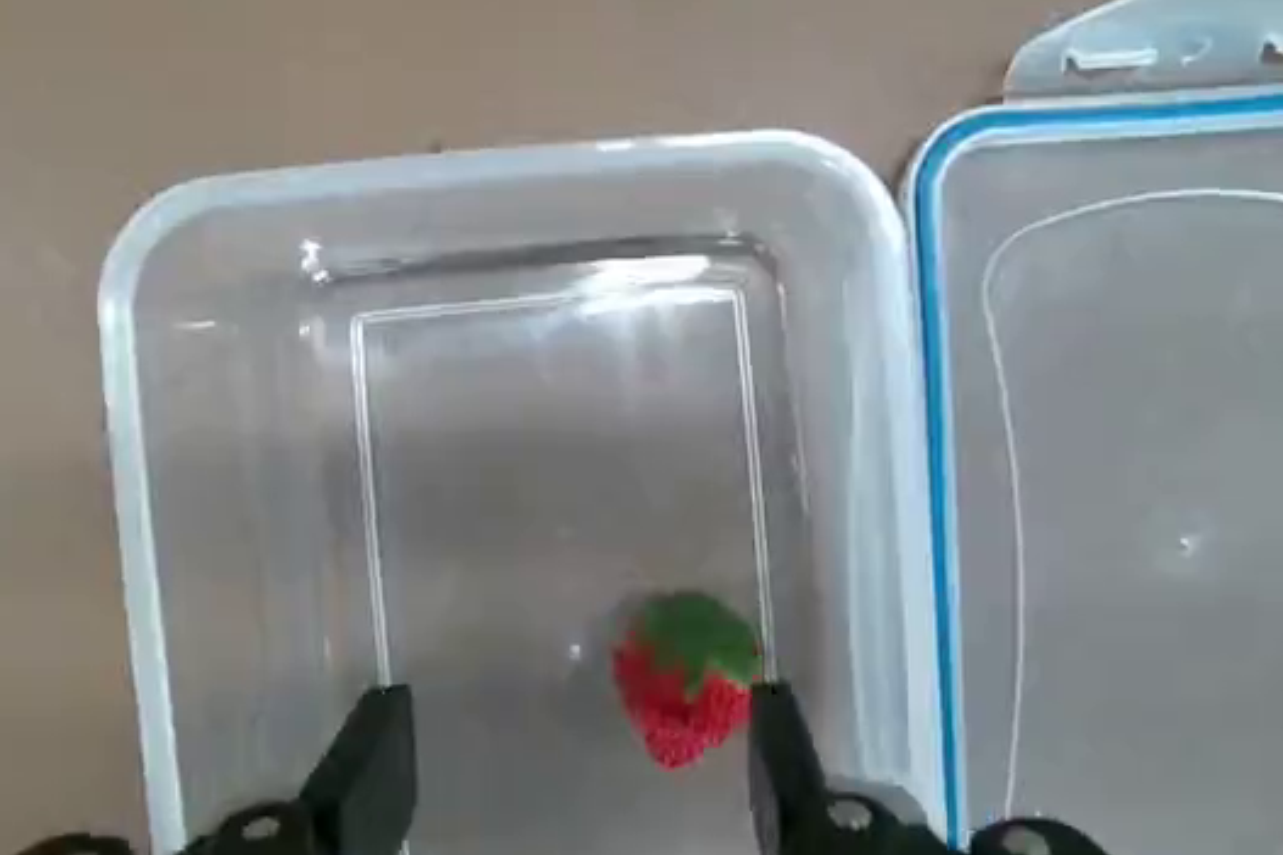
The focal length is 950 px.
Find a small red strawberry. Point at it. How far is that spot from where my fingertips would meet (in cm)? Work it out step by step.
Where the fingertips would meet: pixel (586, 717), depth ≈ 15.6 cm
Small red strawberry: pixel (682, 693), depth ≈ 19.9 cm
Forward = object depth − fingertip depth = 19.9 − 15.6 = 4.3 cm
Right of the fingertips ≈ 1.8 cm
Down from the fingertips ≈ 1.0 cm
Total distance = √(forward² + right² + down²) = √(4.3² + 1.8² + 1.0²) = 4.8 cm
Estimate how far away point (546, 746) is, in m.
0.219
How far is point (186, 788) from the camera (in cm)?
15.8
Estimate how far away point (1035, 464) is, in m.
0.212
